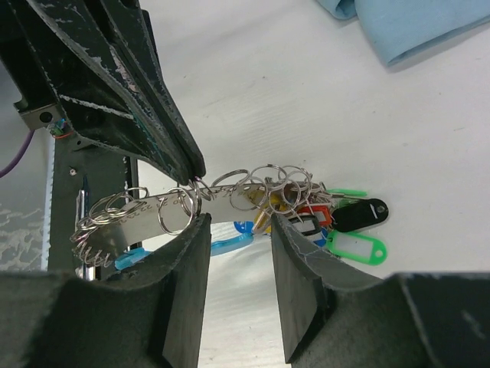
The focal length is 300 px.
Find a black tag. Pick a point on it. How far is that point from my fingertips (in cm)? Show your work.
Where the fingertips would meet: at (241, 218), depth ≈ 14.9 cm
Black tag: at (366, 212), depth ≈ 25.0 cm
Forward = object depth − fingertip depth = 25.0 − 14.9 = 10.1 cm
Right of the fingertips ≈ 10.4 cm
Down from the fingertips ≈ 0.6 cm
Distance = √(forward² + right² + down²) = √(10.1² + 10.4² + 0.6²) = 14.5 cm
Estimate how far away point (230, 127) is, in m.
0.333
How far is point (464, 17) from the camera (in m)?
0.266
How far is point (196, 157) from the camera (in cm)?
12.8
